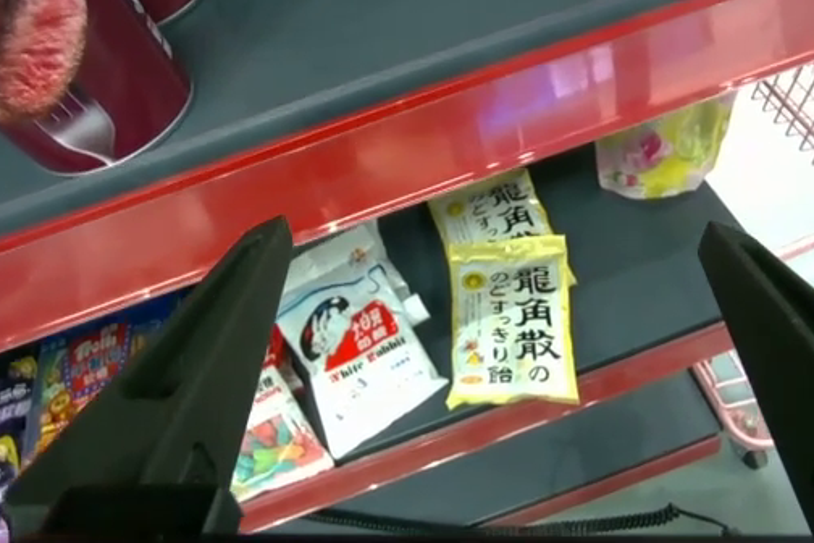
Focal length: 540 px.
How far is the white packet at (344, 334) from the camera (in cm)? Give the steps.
Physical span ≈ 17.7 cm
Endpoints: (315, 279), (390, 422)
Span in the image = √((390 − 315)² + (422 − 279)²) = 161 px
Distance = focal length × physical span / span in the image = 540 × 17.7 / 161 = 59.4 cm
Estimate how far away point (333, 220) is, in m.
0.21
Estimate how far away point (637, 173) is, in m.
0.62
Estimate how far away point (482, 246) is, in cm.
62.8
